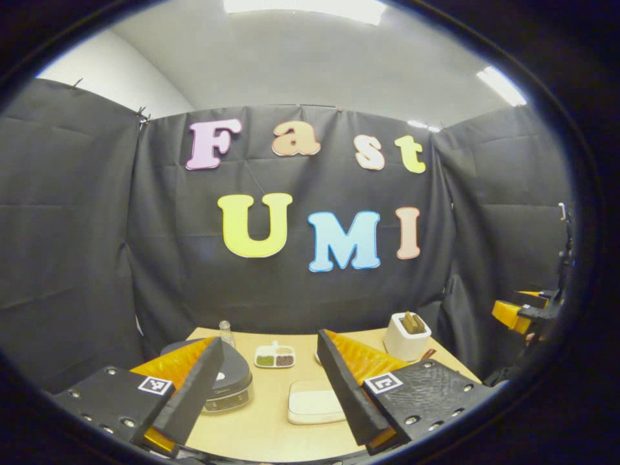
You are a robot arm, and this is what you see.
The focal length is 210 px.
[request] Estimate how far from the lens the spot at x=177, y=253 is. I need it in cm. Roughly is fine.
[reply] Around 91 centimeters.
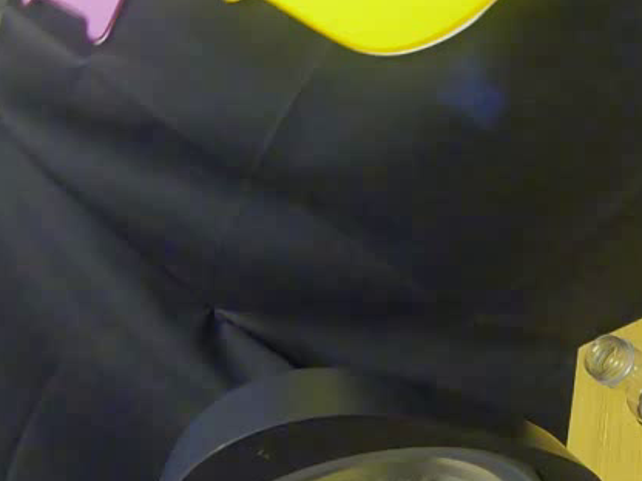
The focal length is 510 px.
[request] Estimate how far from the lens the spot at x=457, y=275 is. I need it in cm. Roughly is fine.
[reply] Around 56 centimeters.
